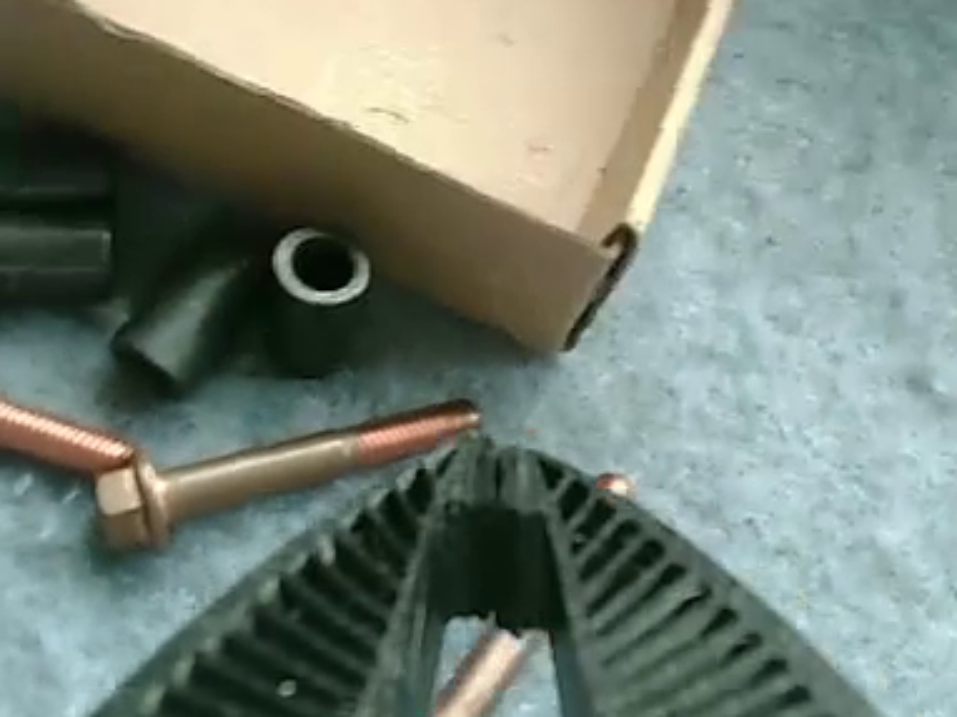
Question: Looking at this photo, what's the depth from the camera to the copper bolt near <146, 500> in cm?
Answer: 20

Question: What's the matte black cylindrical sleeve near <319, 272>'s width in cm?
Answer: 2

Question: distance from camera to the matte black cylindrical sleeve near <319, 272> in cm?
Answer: 22

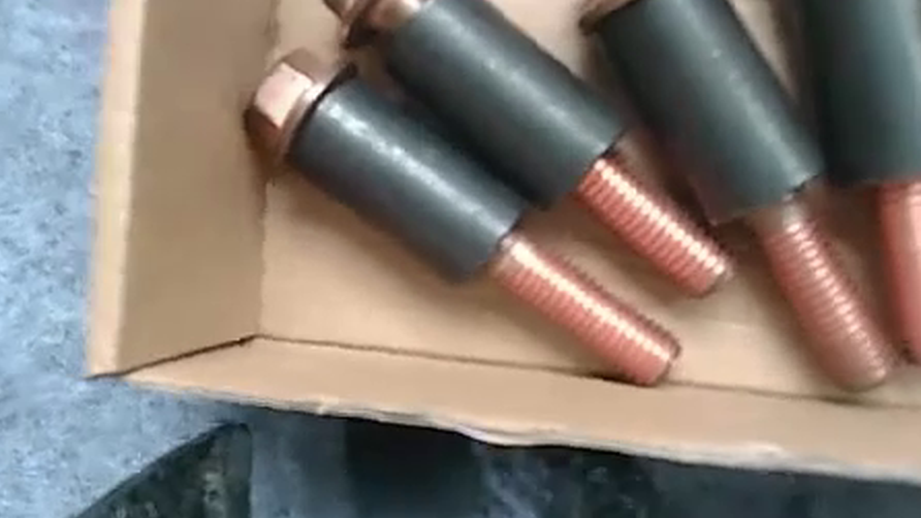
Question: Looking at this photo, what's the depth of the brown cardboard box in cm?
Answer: 15

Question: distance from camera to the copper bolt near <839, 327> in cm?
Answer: 13

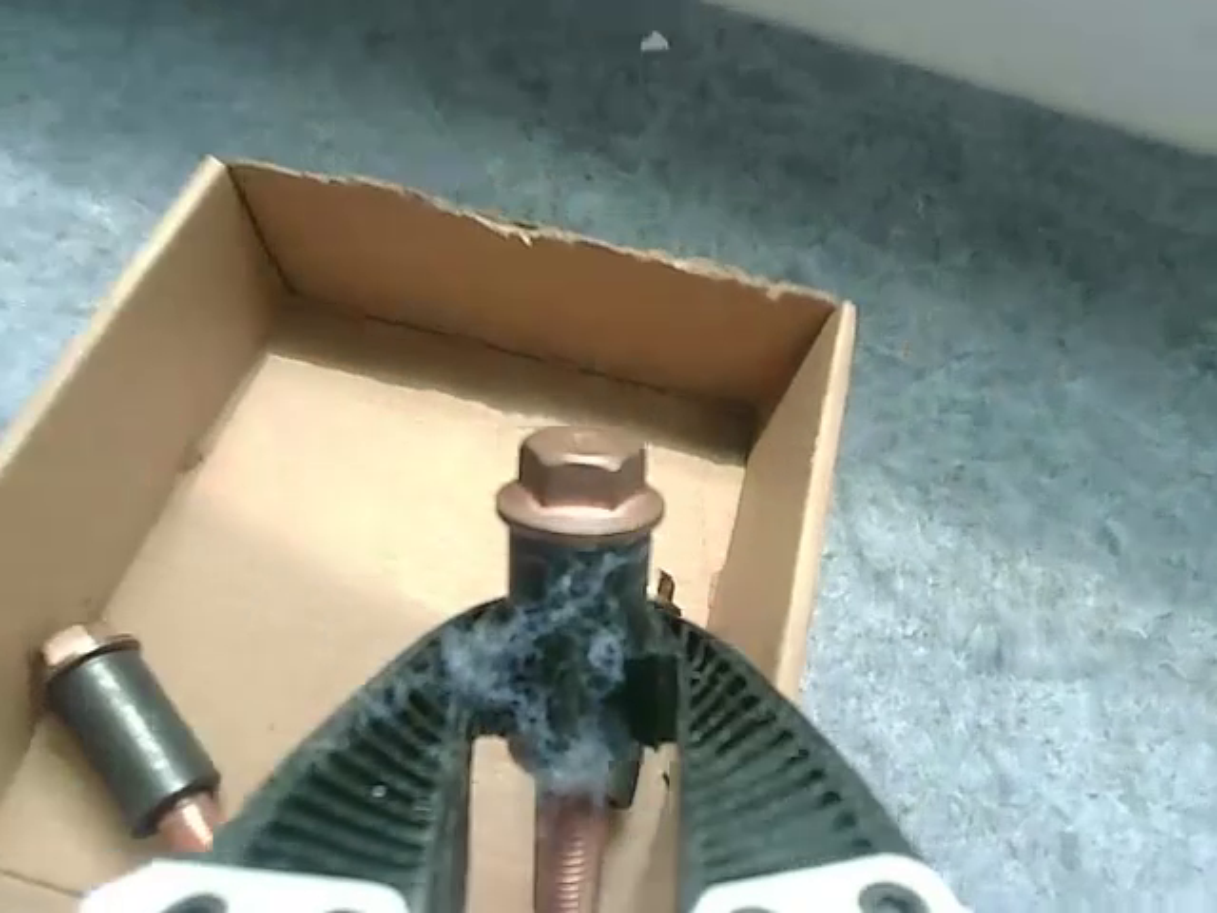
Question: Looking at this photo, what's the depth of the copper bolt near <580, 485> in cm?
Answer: 10

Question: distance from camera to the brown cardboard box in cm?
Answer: 21

